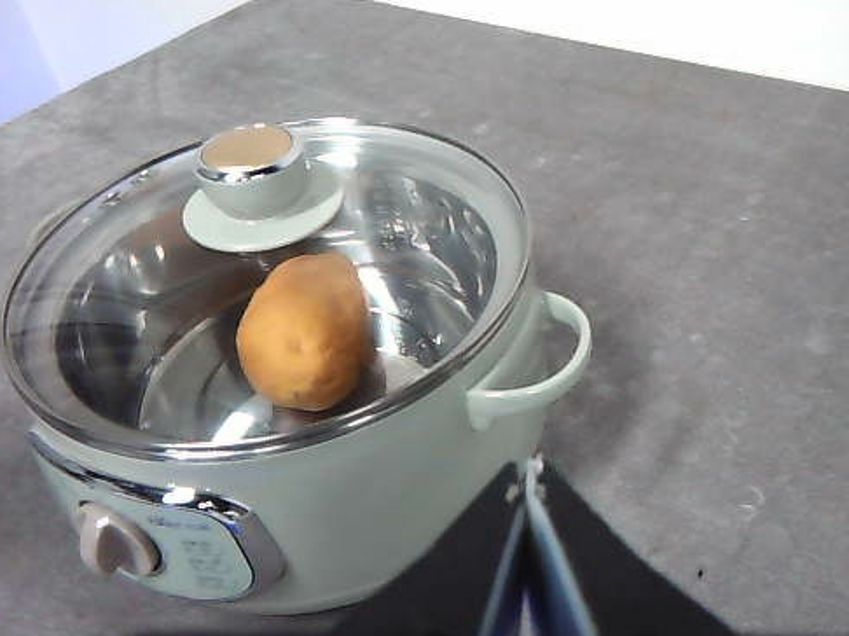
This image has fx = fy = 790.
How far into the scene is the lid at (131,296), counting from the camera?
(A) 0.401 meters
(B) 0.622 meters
A
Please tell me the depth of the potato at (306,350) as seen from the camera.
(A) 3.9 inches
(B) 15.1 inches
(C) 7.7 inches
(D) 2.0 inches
B
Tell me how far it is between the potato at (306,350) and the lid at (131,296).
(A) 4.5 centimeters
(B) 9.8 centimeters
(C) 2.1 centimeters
B
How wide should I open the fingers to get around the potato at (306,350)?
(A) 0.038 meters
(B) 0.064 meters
B
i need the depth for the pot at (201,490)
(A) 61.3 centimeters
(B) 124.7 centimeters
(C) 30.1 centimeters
C
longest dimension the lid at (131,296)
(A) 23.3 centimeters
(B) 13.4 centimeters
A
